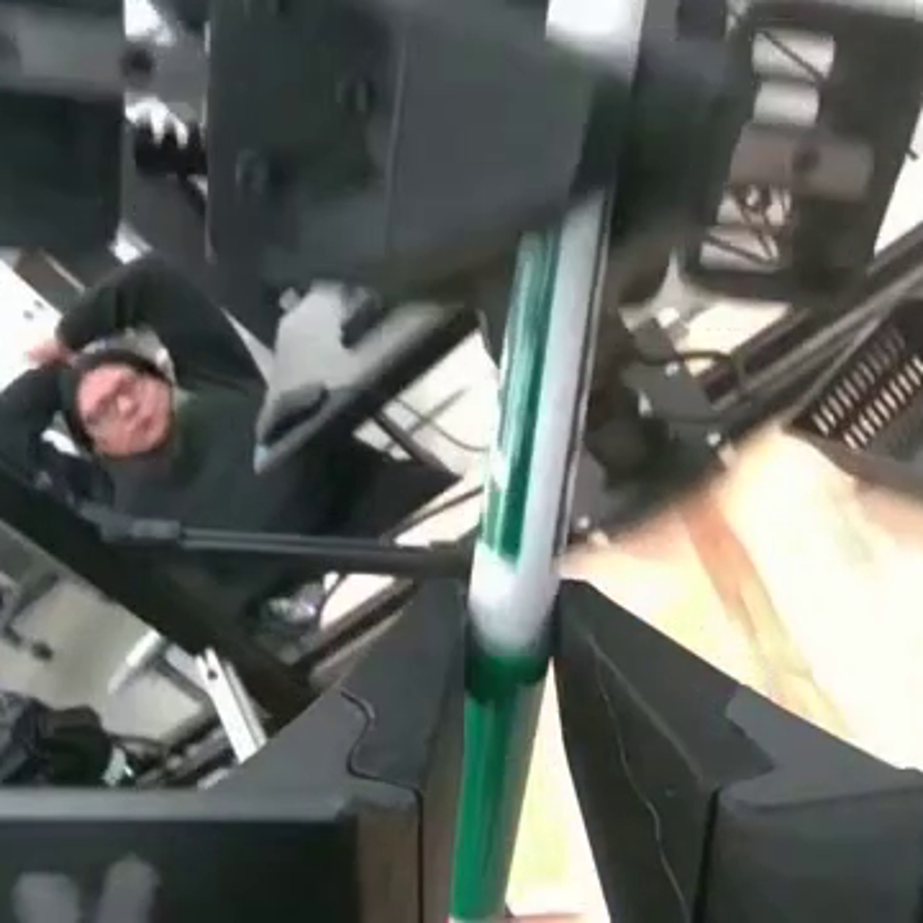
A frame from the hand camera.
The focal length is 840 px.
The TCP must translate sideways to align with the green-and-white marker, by 3 millimeters right.
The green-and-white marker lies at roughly 93 millimeters from the camera.
